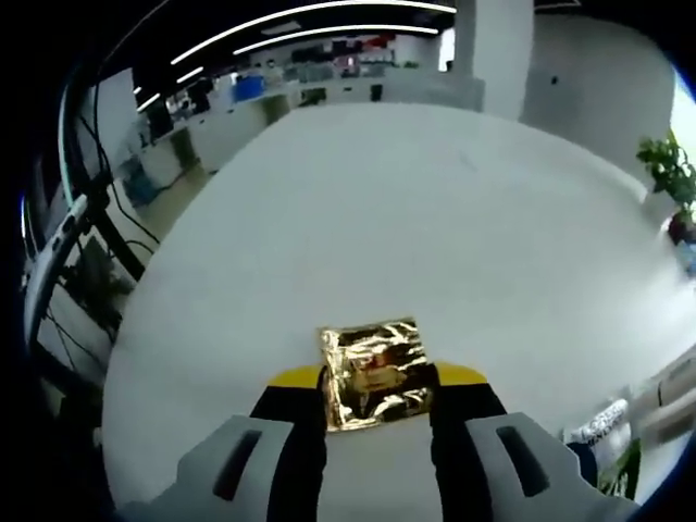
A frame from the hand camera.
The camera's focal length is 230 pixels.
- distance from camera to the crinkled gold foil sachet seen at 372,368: 0.12 m
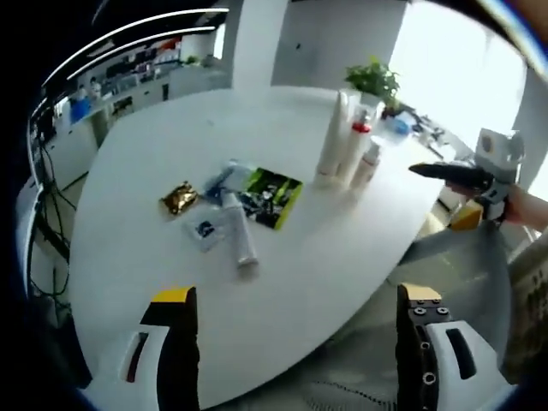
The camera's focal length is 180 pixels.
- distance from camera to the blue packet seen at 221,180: 0.31 m
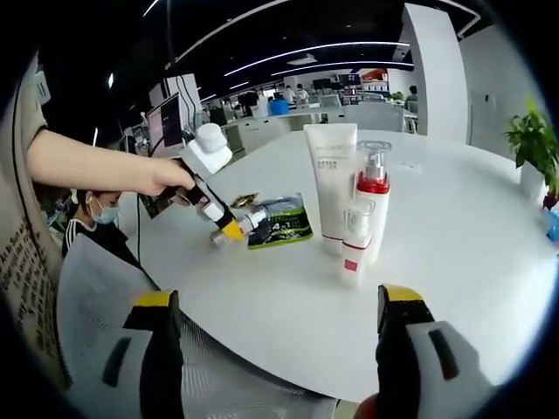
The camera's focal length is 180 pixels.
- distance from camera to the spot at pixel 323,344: 0.16 m
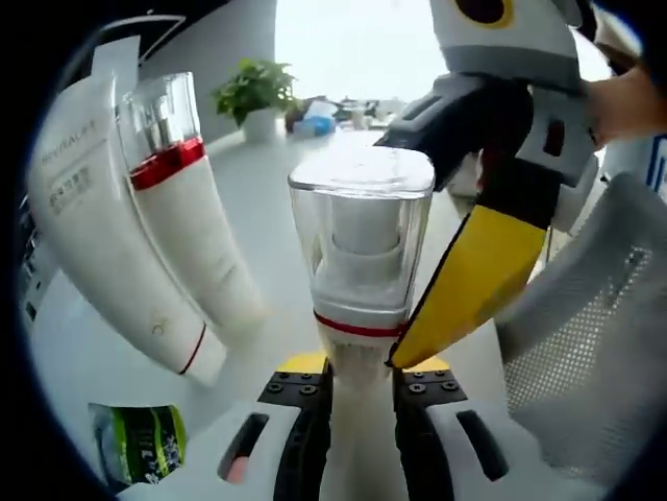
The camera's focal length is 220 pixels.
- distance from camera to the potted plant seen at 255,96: 0.57 m
